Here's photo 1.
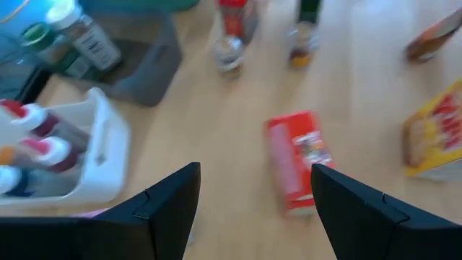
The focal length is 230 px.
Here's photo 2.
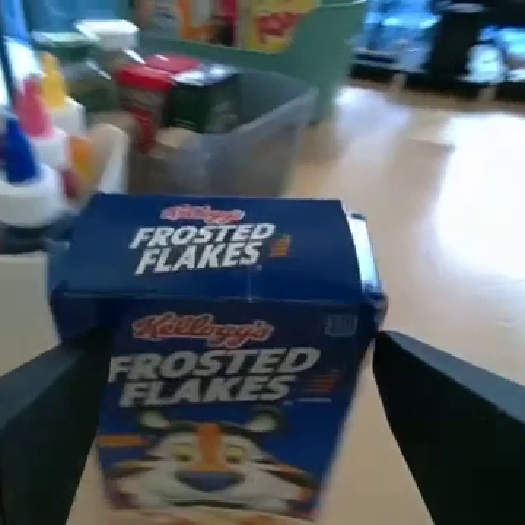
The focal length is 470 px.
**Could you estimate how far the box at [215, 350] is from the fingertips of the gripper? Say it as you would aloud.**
six millimetres

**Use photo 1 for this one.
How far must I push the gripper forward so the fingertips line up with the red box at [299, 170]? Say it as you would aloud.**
fifty-three millimetres

